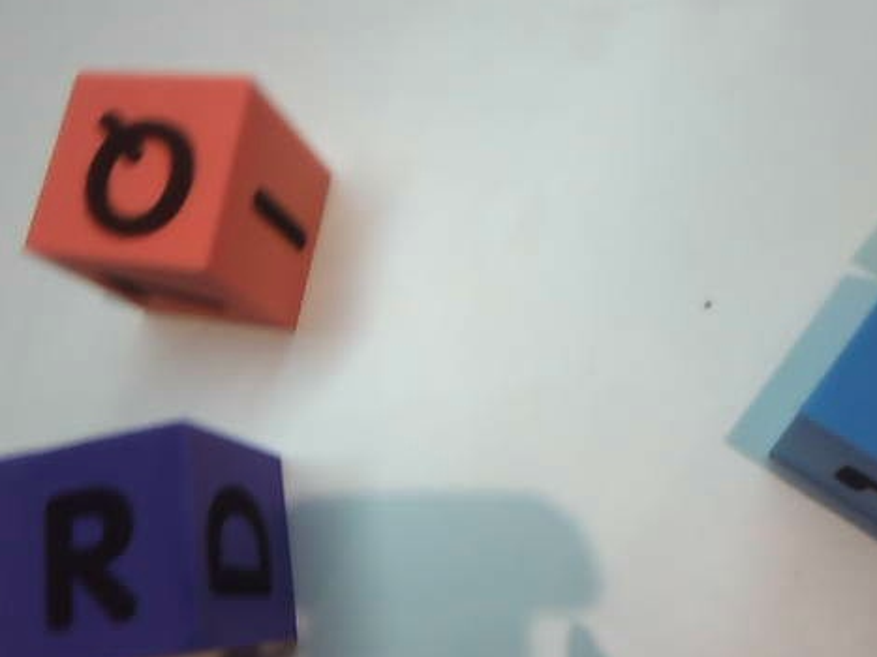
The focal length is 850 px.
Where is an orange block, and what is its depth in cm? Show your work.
Pixel: (183, 196)
Endpoints: (52, 158), (319, 221)
Apparent size = √((319 − 52)² + (221 − 158)²) = 274 px
True size ≈ 6.9 cm
Depth = focal length × true size ÷ apparent size = 850 × 6.9 ÷ 274 = 21.4 cm
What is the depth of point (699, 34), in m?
0.232
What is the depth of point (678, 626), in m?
0.200
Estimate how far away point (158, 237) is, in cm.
20.0
